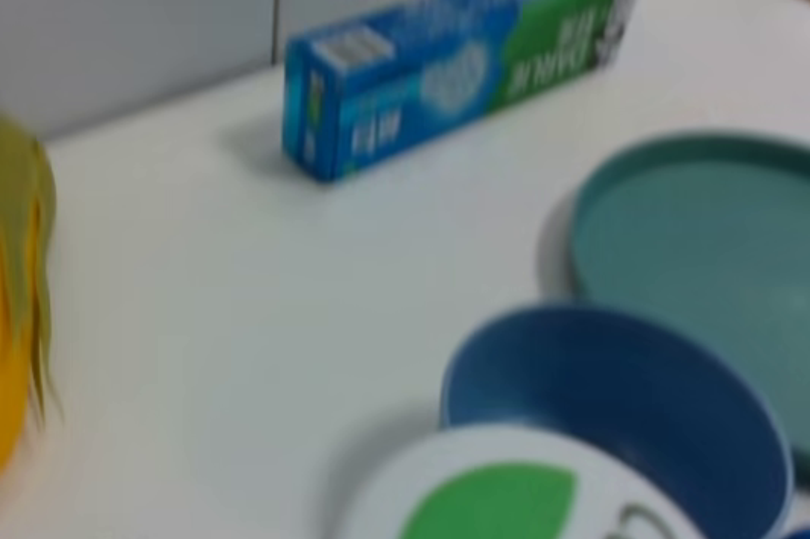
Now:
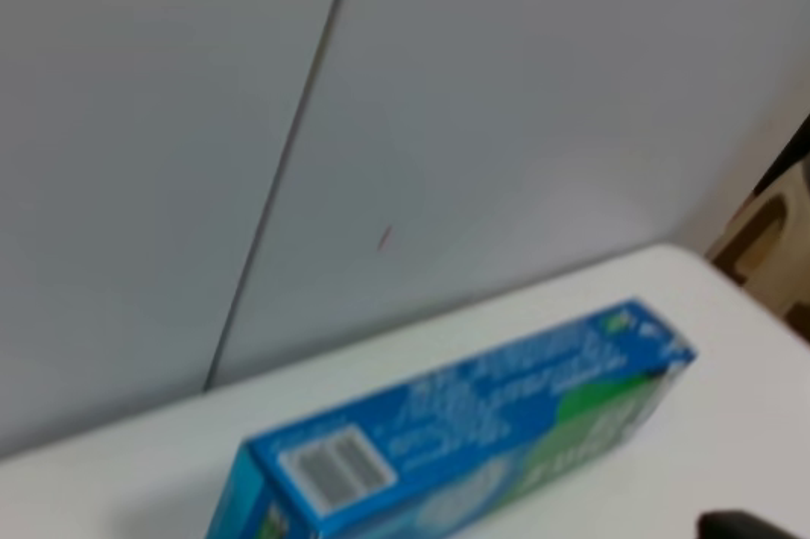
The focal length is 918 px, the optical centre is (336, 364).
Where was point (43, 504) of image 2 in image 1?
[174, 131]
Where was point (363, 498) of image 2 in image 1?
[372, 61]
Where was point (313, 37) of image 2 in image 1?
out of view
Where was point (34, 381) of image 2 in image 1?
[151, 43]
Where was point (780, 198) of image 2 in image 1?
out of view
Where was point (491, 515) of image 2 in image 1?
[494, 116]
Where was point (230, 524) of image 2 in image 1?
[292, 107]
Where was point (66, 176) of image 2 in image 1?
out of view
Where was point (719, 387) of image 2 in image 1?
[698, 28]
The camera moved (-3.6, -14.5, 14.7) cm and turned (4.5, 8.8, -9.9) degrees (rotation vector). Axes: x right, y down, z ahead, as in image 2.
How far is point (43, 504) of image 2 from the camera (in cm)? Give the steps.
Match in image 1: (174, 131)
Lens distortion: small
Without the rotation = (174, 131) rotated by (-4.5, -8.8, 9.9) degrees = (66, 162)
Disparity in y = 162 - 504 = -342 px
Pixels from centre = 162 - 364 = -202 px
Depth = (focal length * move down - pixels from centre * move ahead) / disparity = (918 * (-14.5) - (-202) * 14.7) / (-342) = (-13311 - (-2969.4)) / (-342) = -10341.6 / (-342) = 30.2 cm
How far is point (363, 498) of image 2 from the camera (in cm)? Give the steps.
Match in image 1: (372, 61)
Lens distortion: small
Without the rotation = (372, 61) rotated by (-4.5, -8.8, 9.9) degrees = (277, 137)
Disparity in y = 137 - 498 = -361 px
Pixels from centre = 137 - 364 = -227 px
Depth = (focal length * move down - pixels from centre * move ahead) / disparity = (918 * (-14.5) - (-227) * 14.7) / (-361) = (-13311 - (-3336.9)) / (-361) = -9974.1 / (-361) = 27.6 cm
